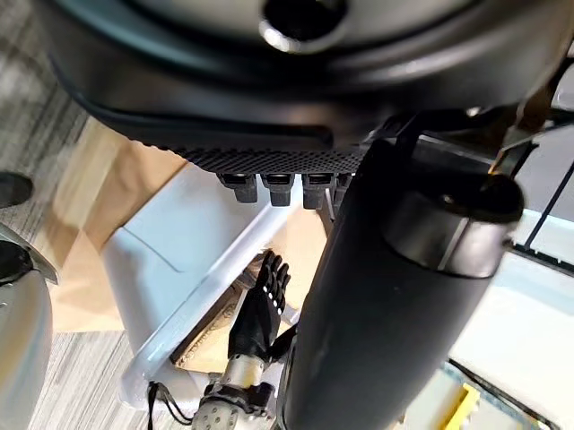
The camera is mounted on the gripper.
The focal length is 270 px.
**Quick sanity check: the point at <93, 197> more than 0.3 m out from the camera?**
yes

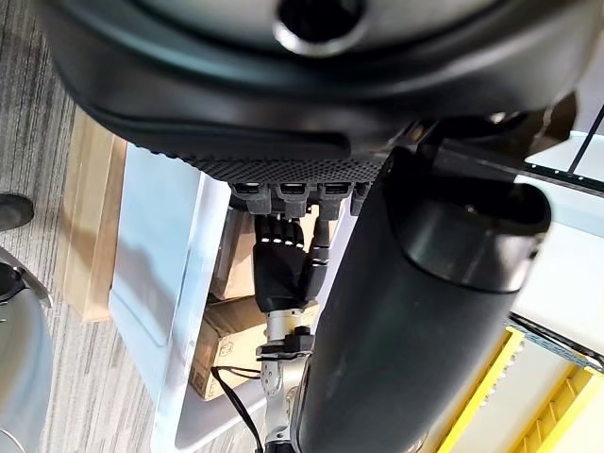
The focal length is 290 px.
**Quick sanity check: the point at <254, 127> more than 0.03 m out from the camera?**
yes

